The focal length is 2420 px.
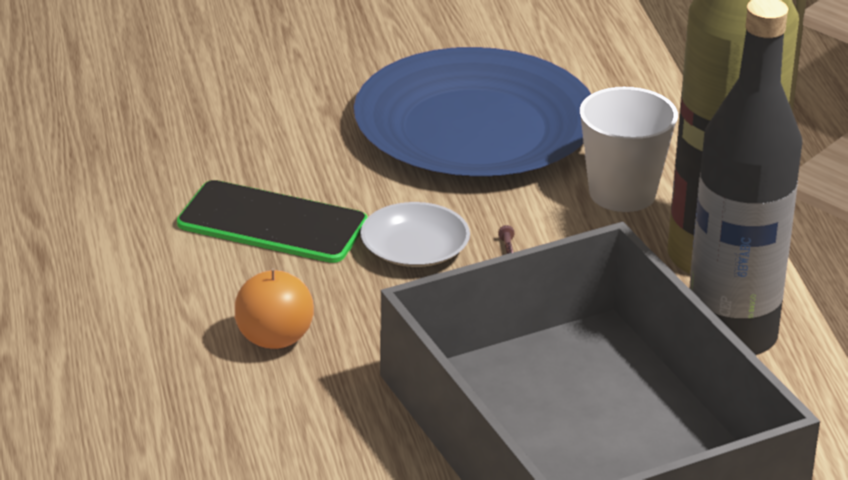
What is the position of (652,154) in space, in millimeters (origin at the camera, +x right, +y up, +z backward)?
(196, 73, -2079)

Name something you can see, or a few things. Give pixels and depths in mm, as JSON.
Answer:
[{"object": "cup", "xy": [626, 145], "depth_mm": 2065}, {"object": "plate", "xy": [473, 111], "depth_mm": 2243}]

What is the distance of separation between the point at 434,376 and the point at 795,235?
152.3cm

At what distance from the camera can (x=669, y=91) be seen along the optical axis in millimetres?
2285

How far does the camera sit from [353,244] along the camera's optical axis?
6.785 feet

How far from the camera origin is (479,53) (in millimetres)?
2297

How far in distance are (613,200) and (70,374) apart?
506 mm

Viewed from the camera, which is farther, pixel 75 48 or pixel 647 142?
pixel 75 48

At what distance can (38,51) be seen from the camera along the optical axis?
2.328 m

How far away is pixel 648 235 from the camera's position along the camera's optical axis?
6.853ft

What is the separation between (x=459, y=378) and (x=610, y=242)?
0.231 metres

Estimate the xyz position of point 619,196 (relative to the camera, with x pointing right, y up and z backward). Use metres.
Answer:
(0.170, 0.038, -2.106)

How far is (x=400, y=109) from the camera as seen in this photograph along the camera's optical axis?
223.8 centimetres

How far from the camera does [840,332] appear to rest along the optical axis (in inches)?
121.20

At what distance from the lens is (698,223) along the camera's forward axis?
1910 millimetres

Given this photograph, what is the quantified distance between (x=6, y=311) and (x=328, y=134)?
1.234 feet

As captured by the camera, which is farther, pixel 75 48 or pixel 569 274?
pixel 75 48

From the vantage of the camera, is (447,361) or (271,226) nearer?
(447,361)
